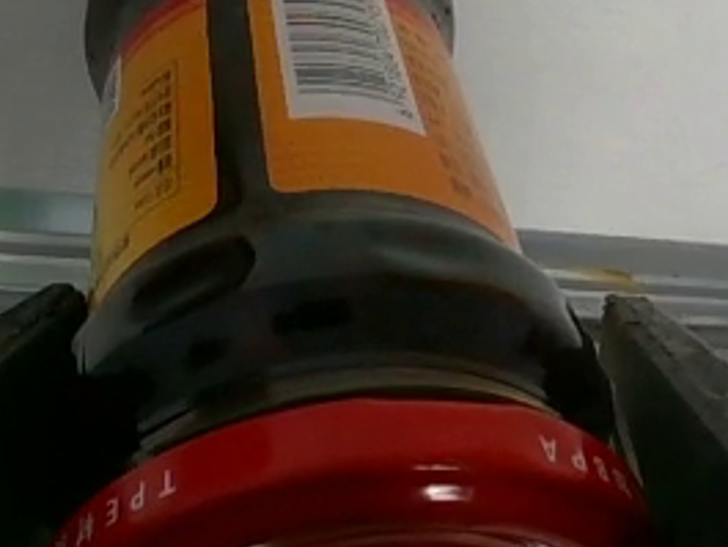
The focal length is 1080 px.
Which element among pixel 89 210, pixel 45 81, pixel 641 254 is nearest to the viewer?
pixel 45 81

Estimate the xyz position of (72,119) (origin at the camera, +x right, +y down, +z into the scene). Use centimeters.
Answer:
(-5.9, -3.2, 21.9)

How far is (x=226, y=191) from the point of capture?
0.124m

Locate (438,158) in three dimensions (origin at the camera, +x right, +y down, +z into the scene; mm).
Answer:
(9, -14, 133)

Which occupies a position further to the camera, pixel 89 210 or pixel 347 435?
pixel 89 210

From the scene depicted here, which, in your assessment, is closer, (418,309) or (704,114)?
(418,309)

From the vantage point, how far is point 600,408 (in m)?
0.118

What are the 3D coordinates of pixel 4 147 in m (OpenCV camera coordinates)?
(-0.074, -0.026, 0.222)

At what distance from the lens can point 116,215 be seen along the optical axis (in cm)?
13.6

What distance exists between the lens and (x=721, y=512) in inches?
3.81

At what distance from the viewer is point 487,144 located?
0.788 feet

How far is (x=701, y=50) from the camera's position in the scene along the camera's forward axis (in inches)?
9.05

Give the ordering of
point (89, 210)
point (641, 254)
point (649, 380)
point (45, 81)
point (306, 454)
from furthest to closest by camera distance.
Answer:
point (641, 254) → point (89, 210) → point (45, 81) → point (649, 380) → point (306, 454)

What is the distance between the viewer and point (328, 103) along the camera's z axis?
134 millimetres

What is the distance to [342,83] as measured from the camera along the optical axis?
13.8 centimetres

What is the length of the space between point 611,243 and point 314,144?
6.15 inches

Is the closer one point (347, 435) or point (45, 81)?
point (347, 435)

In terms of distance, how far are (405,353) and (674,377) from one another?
0.029 m

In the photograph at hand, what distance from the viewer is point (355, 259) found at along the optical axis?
0.112 meters

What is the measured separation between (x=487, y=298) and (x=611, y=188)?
0.151 meters

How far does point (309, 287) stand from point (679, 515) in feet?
0.145

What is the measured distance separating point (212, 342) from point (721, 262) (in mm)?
203

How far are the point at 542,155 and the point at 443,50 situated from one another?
86mm
